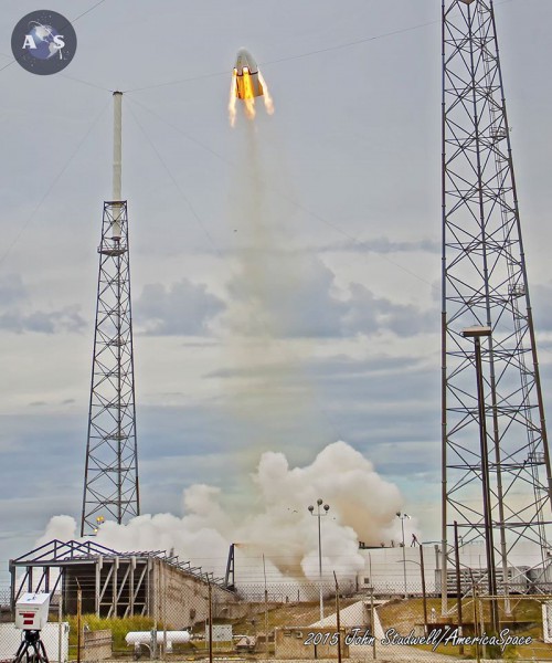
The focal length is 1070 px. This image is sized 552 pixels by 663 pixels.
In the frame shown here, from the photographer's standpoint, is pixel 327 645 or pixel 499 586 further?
pixel 499 586

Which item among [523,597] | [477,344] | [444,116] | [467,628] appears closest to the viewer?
[523,597]

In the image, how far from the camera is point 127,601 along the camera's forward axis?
72.6 m

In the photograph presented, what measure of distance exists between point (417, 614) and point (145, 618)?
18511mm

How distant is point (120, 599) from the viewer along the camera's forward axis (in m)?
72.6

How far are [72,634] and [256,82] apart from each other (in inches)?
1355

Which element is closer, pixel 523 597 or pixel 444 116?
pixel 523 597

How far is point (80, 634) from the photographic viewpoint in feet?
110

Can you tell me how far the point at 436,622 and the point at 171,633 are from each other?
47.4 ft

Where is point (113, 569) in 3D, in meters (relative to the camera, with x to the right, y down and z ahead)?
(-10.43, 15.24, 68.62)

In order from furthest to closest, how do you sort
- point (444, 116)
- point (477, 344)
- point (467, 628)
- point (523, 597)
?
1. point (444, 116)
2. point (467, 628)
3. point (477, 344)
4. point (523, 597)

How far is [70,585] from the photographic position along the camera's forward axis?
234 feet

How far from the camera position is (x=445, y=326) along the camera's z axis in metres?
59.8

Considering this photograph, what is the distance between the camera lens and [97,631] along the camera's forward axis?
45688 millimetres

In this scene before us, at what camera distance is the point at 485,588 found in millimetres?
71250

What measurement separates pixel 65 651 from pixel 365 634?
12842 millimetres

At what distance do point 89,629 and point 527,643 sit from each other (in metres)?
21.1

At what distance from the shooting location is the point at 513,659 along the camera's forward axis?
37.8 m

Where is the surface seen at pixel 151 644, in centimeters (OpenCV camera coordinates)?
(-500, 1261, 4316)

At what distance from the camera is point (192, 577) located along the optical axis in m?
76.9

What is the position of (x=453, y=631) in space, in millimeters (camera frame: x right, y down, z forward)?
(7510, 12704, 45406)

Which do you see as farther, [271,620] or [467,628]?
[271,620]

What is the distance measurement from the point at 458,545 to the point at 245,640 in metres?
12.5
